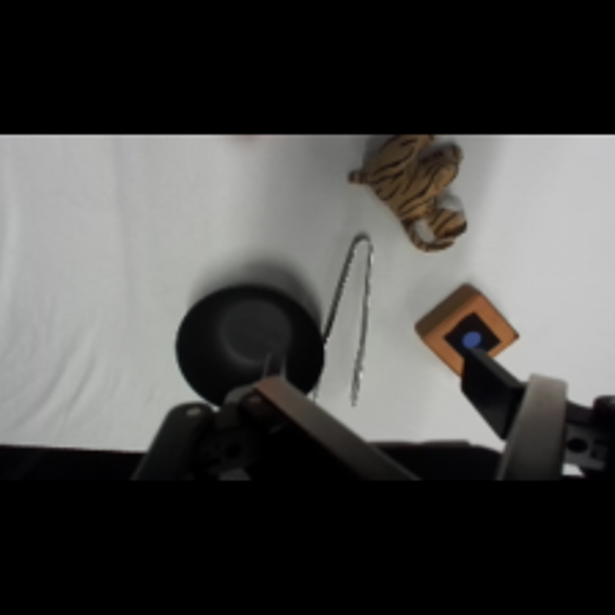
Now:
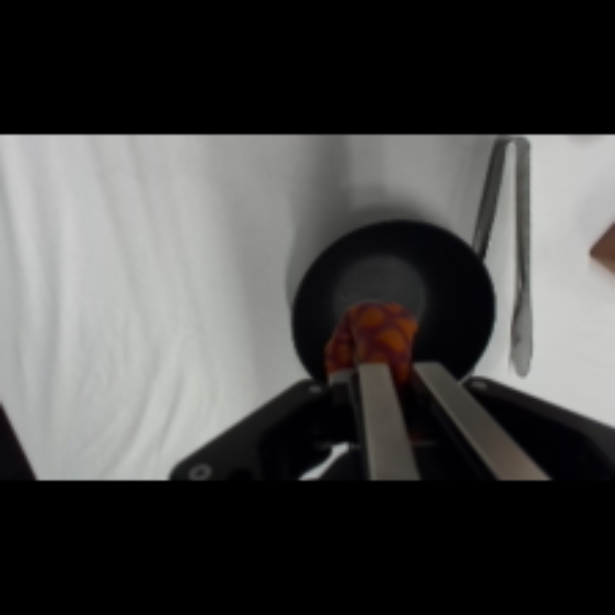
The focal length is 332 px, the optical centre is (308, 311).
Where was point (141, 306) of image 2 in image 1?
[66, 300]
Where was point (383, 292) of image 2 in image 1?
[260, 326]
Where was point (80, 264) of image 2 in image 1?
[19, 259]
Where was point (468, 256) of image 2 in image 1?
[310, 319]
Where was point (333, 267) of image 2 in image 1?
[222, 303]
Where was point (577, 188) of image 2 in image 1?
[409, 281]
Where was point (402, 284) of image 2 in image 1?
[275, 323]
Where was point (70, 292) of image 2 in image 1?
[6, 278]
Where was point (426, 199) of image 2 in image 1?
[301, 266]
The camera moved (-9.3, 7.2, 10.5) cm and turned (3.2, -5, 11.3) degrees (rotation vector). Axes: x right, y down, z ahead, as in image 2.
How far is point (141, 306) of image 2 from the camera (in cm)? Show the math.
Match in image 1: (66, 300)
Lens distortion: small
Without the rotation = (66, 300) rotated by (-3.2, 5, -11.3) degrees = (111, 361)
Disparity in y = 361 - 306 = 55 px
Pixels from centre = 361 - 311 = 50 px
Depth = (focal length · move down - pixels from centre · move ahead) / disparity = (332 · 7.2 - 50 · 10.5) / 55 = (2390.4 - 525) / 55 = 1865.4 / 55 = 33.9 cm
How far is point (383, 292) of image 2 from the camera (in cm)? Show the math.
Match in image 1: (260, 326)
Lens distortion: small
Without the rotation = (260, 326) rotated by (-3.2, 5, -11.3) degrees = (295, 351)
Disparity in x = 295 - 383 = -88 px
Pixels from centre = 295 - 308 = -13 px
Depth = (focal length · move right - pixels from centre · move ahead) / disparity = (332 · (-9.3) - (-13) · 10.5) / (-88) = (-3087.6 - (-136.5)) / (-88) = -2951.1 / (-88) = 33.5 cm
